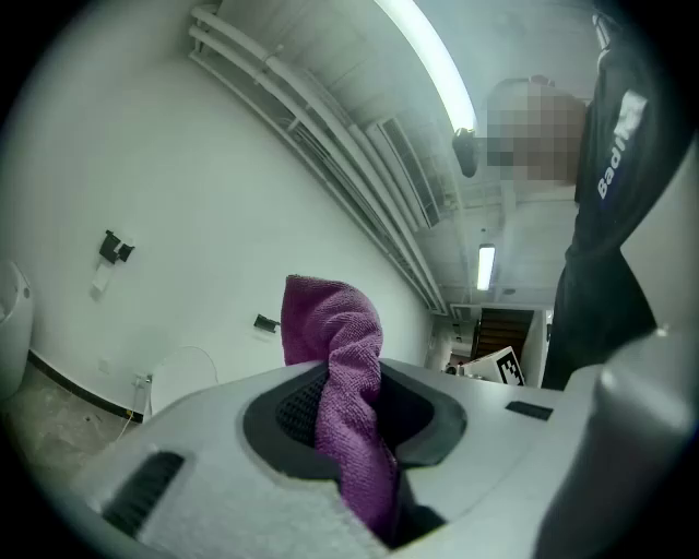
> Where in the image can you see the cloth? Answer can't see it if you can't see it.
(x=333, y=328)
